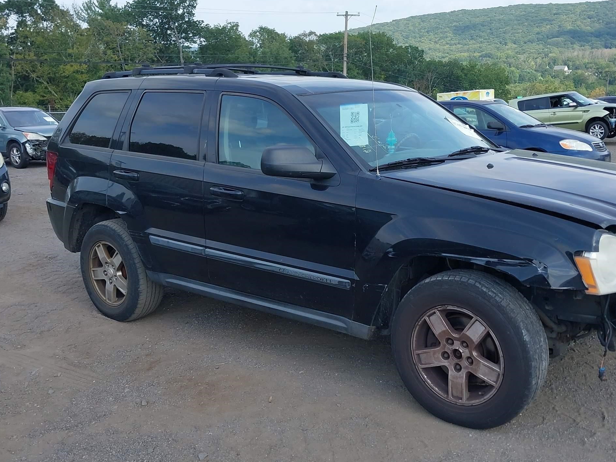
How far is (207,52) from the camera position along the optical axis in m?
79.7

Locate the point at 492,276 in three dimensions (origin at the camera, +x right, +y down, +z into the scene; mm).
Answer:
(976, 241, 3388)

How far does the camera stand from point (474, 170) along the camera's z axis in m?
3.88

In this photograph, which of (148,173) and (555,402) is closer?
(555,402)

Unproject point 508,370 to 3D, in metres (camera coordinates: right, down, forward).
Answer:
(1.01, 0.70, 3.24)

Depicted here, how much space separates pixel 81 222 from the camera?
5.63 m

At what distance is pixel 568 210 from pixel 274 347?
2.36 meters

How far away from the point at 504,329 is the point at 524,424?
0.65 m

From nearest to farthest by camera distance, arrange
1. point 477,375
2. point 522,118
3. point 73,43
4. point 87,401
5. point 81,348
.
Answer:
1. point 477,375
2. point 87,401
3. point 81,348
4. point 522,118
5. point 73,43

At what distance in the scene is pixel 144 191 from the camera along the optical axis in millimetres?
4900

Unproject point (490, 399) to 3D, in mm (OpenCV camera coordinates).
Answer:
(951, 875, 3357)

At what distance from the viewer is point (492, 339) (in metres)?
3.35

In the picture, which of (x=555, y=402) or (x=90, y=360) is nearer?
(x=555, y=402)

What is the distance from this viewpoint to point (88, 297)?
5.98m

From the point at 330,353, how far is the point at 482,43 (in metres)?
11.2

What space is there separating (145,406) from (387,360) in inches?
61.9

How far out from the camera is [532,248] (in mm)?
3127

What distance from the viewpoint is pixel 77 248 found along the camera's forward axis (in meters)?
5.73

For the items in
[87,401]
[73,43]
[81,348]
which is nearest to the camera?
[87,401]

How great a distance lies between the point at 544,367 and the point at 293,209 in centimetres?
170

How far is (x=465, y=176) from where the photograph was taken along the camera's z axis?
373cm

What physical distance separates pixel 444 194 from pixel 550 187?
0.62 m

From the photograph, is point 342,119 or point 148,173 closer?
point 342,119
